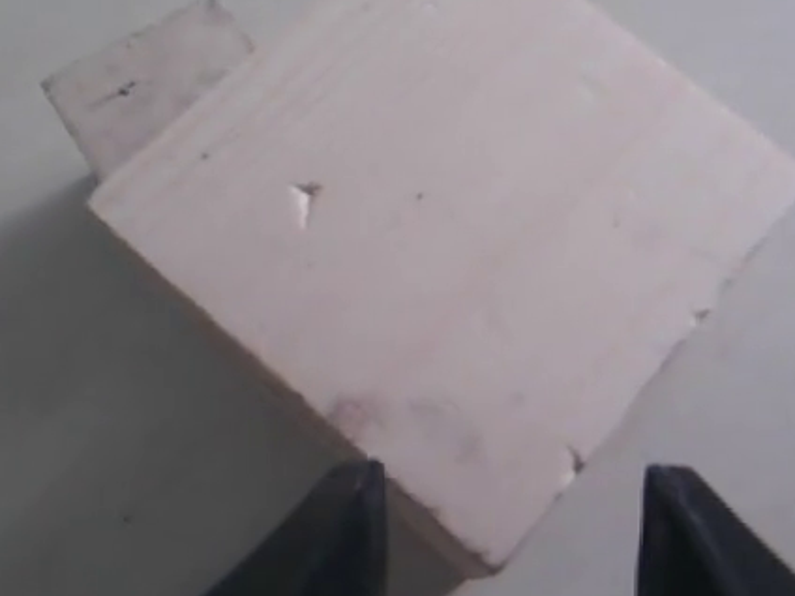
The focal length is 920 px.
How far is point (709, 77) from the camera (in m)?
0.243
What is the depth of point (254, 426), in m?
0.204
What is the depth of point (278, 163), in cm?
14.1
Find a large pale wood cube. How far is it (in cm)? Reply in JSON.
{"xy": [456, 207], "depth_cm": 14.3}
